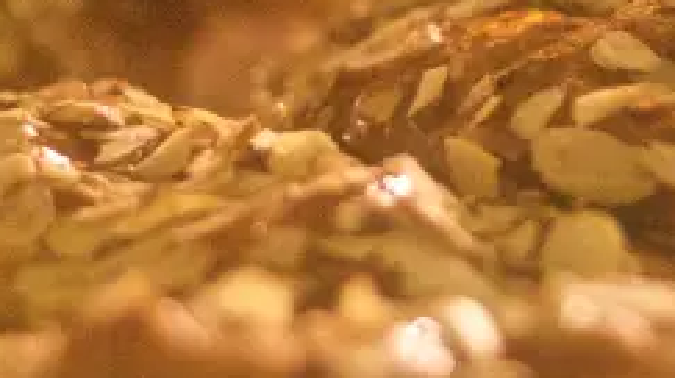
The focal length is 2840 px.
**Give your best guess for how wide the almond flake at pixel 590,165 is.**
0.009 m

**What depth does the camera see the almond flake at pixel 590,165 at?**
0.369 m

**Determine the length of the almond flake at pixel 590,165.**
0.017 m

